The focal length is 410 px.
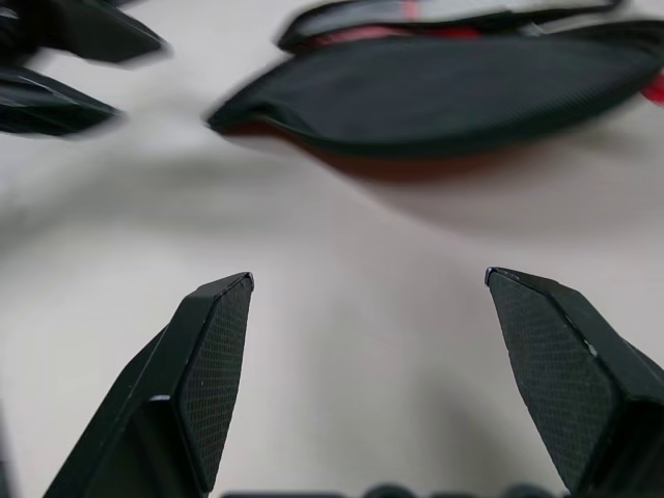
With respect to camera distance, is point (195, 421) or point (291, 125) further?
point (291, 125)

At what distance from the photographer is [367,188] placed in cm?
24.5

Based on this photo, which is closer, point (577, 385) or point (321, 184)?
point (577, 385)

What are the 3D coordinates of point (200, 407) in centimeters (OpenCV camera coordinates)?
(-2.1, 2.6, 6.7)

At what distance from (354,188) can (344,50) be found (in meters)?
0.124

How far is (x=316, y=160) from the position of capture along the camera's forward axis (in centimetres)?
27.3

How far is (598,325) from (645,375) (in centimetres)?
1.1

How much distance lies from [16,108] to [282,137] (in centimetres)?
16.8

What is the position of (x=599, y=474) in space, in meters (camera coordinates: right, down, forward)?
(0.043, 0.035, 0.063)

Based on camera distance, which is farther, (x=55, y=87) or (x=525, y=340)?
(x=55, y=87)

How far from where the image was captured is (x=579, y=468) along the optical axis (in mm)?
66

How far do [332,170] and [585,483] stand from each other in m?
0.219

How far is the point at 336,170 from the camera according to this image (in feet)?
0.858

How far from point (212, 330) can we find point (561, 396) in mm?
63

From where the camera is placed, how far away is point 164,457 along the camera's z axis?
0.062m

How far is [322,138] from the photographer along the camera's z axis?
23.7 centimetres

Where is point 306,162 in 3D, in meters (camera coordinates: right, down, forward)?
(-0.013, -0.057, 0.275)

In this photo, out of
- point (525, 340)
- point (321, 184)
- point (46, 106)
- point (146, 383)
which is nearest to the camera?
point (146, 383)

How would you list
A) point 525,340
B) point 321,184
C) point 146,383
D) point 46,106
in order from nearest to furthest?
1. point 146,383
2. point 525,340
3. point 46,106
4. point 321,184

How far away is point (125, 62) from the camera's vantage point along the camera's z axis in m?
0.207

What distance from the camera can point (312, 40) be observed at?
0.336m

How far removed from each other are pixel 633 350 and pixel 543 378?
0.017 meters

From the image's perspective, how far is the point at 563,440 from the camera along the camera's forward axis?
0.070m
